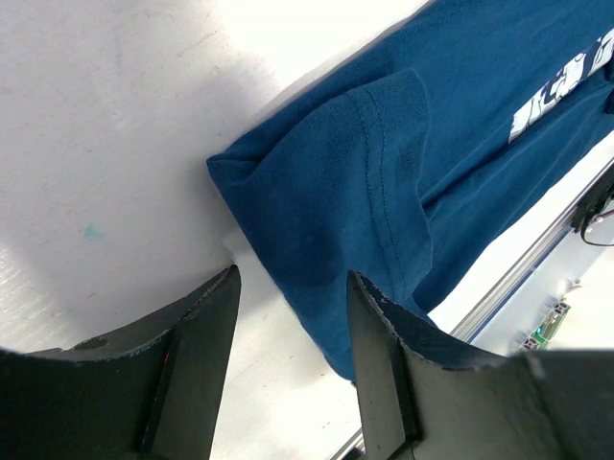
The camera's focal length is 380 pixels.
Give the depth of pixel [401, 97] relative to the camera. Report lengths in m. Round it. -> 0.13 m
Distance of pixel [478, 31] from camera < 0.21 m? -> yes
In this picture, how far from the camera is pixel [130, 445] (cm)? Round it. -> 7 cm
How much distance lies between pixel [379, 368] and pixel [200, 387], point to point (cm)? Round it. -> 5 cm
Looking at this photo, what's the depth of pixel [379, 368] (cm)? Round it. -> 8 cm
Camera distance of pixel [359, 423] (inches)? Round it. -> 15 in
